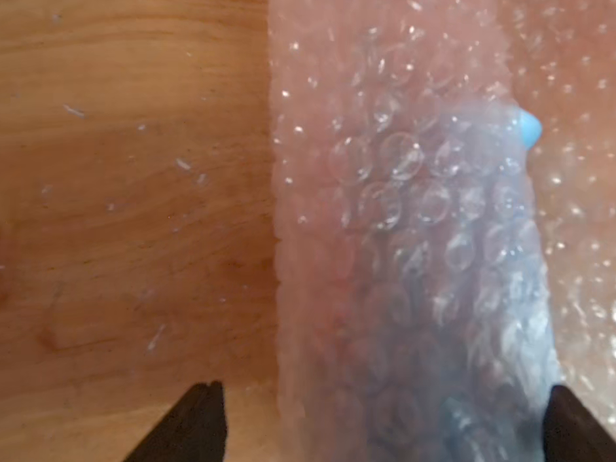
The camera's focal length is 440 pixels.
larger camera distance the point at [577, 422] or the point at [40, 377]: point at [40, 377]
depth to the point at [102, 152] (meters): 0.16
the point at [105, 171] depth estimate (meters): 0.16
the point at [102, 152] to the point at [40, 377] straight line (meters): 0.07
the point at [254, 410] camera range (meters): 0.15
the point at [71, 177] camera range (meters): 0.16
